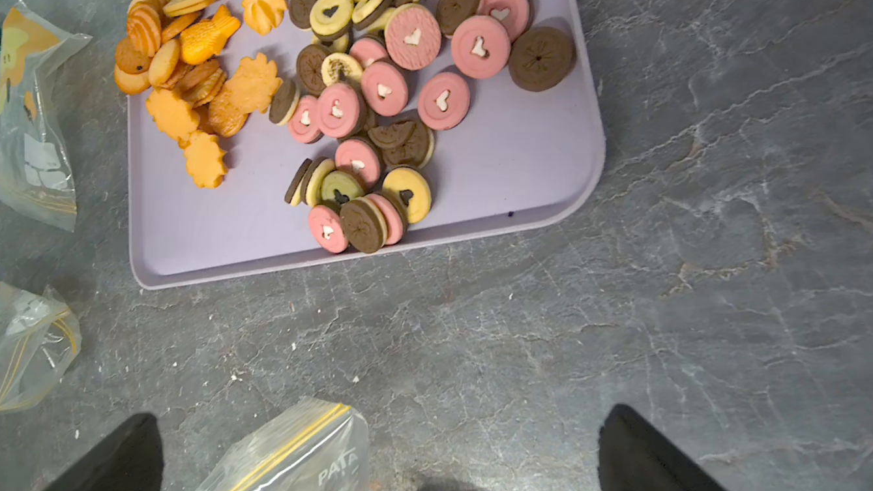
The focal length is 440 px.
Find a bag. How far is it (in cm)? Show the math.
Location: (34, 184)
Endpoints: (31, 217), (47, 22)
Size in pixels = sqrt((47 - 31)^2 + (217 - 22)^2) = 196 px
True size ≈ 20.7 cm
Distance from the camera = focal length * true size / size in pixels = 440 * 20.7 / 196 = 46.5 cm
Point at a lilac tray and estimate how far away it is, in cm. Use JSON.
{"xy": [512, 171], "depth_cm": 23.3}
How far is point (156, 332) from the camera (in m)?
0.386
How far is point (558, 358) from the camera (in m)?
0.215
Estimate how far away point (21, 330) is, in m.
0.423
